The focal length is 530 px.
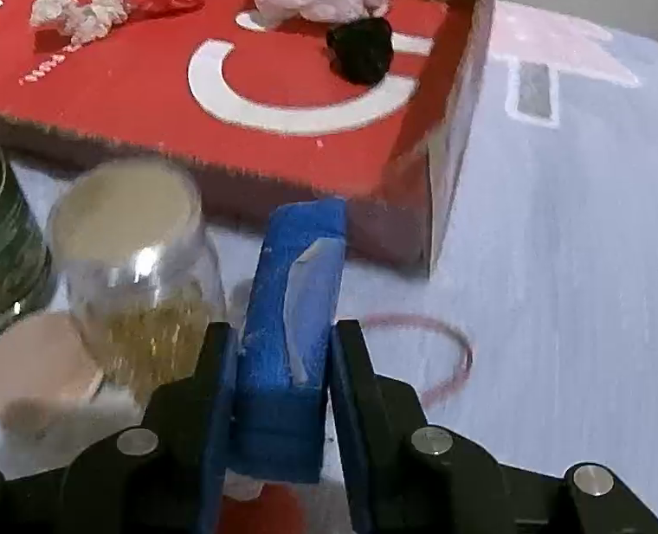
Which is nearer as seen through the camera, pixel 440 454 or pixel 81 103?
pixel 440 454

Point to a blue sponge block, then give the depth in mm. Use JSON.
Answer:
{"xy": [287, 343], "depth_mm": 113}

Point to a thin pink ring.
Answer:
(435, 352)

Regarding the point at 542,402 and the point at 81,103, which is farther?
the point at 81,103

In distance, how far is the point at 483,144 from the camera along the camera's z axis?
256 mm

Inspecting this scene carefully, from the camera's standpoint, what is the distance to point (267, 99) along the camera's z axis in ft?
0.903

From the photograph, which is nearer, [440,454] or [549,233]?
[440,454]

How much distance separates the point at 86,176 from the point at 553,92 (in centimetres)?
26.6

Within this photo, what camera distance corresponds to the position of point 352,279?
0.206m

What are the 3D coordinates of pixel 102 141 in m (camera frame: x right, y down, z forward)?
(-0.089, -0.049, 0.194)

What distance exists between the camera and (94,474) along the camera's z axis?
6.8cm

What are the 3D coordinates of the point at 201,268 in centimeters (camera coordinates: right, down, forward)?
(-3.3, 0.1, 13.5)

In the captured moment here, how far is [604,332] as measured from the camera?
18.8 cm

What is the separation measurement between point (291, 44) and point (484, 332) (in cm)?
22.2

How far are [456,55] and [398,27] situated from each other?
5.4 centimetres

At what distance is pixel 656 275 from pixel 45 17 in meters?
0.383

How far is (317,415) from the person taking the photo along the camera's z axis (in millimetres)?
109

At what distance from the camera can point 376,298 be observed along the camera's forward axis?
200 mm

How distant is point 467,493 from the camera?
0.228ft
